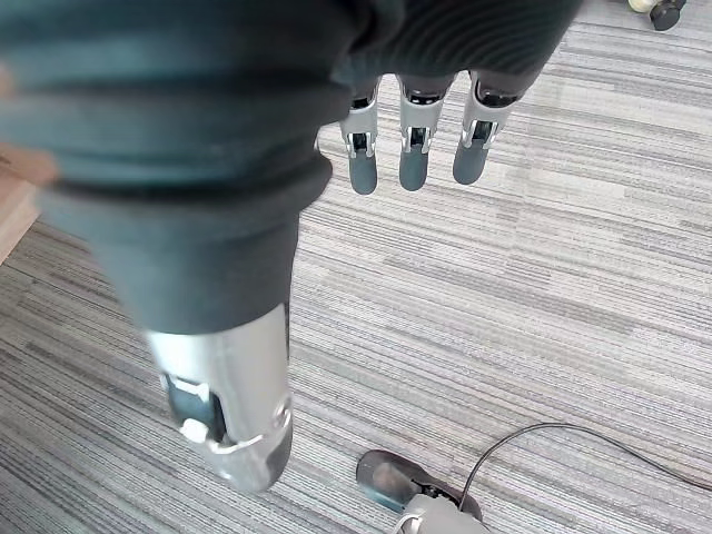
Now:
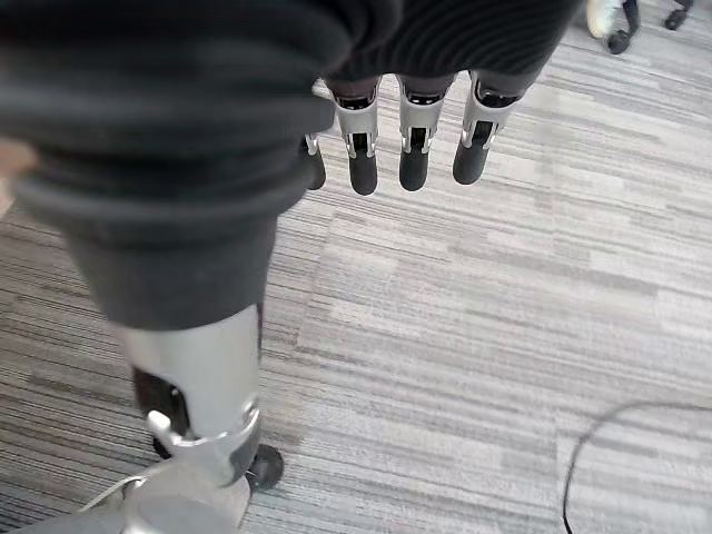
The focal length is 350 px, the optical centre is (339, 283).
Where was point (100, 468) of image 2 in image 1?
[57, 421]
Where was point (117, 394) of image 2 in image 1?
[79, 364]
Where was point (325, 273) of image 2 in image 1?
hidden
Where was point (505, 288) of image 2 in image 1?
[435, 307]
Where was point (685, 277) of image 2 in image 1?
[682, 314]
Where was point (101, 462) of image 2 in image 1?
[59, 416]
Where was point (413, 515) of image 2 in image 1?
[282, 516]
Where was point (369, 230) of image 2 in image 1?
[310, 238]
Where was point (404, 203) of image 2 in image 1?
[351, 211]
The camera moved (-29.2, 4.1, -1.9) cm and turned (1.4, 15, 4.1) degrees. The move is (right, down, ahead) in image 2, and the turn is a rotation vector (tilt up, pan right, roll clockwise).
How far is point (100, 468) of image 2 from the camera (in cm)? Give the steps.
Same point in image 1: (57, 421)
Lens distortion: small
Without the rotation = (57, 421) rotated by (-1.4, -15, -4.1) degrees = (-129, 507)
Shift in x = -129 - 100 = -229 px
Pixels from centre = -129 - 339 = -468 px
Depth = (focal length * move right - pixels from centre * move ahead) / shift = (350 * (-29.2) - (-468) * (-1.9)) / (-229) = (-10220 - 889.2) / (-229) = -11109.2 / (-229) = 48.5 cm
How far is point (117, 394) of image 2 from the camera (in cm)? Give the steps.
Same point in image 1: (79, 364)
Lens distortion: small
Without the rotation = (79, 364) rotated by (-1.4, -15, -4.1) degrees = (-96, 426)
Shift in x = -96 - 117 = -213 px
Pixels from centre = -96 - 339 = -435 px
Depth = (focal length * move right - pixels from centre * move ahead) / shift = (350 * (-29.2) - (-435) * (-1.9)) / (-213) = (-10220 - 826.5) / (-213) = -11046.5 / (-213) = 51.9 cm
